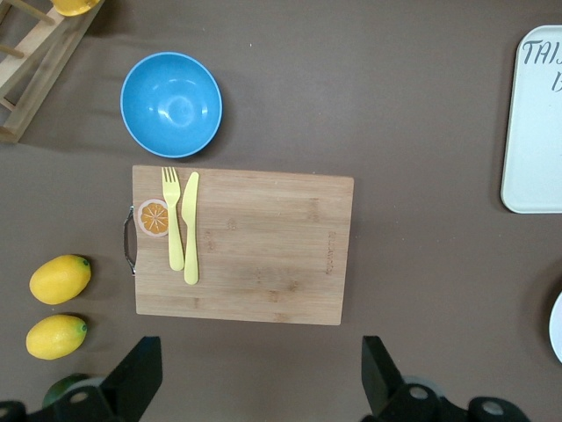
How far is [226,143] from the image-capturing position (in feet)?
1.653

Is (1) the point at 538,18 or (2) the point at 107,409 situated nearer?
(2) the point at 107,409

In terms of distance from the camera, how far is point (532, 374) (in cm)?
56.8

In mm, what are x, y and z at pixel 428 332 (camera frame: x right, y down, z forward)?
(238, 193, 555)

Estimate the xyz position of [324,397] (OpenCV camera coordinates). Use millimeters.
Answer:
(69, 311, 575)

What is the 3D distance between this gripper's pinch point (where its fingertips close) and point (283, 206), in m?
0.352

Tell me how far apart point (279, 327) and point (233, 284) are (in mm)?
106

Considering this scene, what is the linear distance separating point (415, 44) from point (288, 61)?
7.17 inches

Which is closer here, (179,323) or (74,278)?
(74,278)

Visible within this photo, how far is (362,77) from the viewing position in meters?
0.487

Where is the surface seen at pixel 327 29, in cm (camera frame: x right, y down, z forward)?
(6.1, -26.1, 47.6)

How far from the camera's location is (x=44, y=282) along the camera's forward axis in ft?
1.576

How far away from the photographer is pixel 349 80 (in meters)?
0.487

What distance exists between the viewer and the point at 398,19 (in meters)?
0.474

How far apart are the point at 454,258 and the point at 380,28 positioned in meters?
0.362

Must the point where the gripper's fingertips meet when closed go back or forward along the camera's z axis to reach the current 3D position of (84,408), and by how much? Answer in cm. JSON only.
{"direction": "back", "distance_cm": 6.6}

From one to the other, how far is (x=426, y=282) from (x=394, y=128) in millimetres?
246

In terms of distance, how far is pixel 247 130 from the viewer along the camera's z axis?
0.500m

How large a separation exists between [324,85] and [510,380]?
573mm

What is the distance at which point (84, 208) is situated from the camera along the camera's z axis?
20.45 inches

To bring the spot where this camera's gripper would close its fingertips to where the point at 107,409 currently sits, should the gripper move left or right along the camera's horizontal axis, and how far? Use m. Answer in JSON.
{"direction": "left", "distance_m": 0.041}

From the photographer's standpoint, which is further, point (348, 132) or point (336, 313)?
point (336, 313)

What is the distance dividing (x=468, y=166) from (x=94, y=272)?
60.2 centimetres

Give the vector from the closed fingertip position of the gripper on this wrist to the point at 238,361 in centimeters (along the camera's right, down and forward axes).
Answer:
(-6.5, 18.2, 39.9)

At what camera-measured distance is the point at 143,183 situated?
50.3 centimetres
